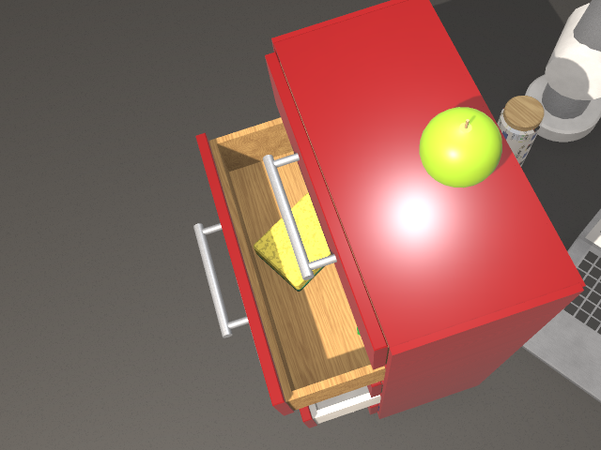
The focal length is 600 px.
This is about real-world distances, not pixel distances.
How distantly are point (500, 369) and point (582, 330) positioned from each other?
14.2 cm

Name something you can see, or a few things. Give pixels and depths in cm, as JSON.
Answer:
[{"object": "jar", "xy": [521, 124], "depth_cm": 92.5}]

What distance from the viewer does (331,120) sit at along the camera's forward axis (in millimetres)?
563

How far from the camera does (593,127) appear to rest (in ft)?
3.452

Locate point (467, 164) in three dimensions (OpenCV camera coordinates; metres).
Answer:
(0.132, -0.048, 0.474)

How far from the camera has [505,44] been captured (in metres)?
1.170

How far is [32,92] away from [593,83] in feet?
3.472

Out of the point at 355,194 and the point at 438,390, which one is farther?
the point at 438,390

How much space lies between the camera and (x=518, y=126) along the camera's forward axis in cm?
92.6

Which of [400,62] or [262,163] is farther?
[262,163]

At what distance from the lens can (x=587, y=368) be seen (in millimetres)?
904

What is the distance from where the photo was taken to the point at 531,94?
107.9 cm

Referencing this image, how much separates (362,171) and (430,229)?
81 millimetres

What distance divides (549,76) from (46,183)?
3.015 ft

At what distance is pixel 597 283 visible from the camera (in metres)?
0.954

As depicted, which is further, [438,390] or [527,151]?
[527,151]

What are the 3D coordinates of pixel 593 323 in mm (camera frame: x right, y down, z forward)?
(455, 154, 928)

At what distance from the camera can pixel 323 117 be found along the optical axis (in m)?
0.565
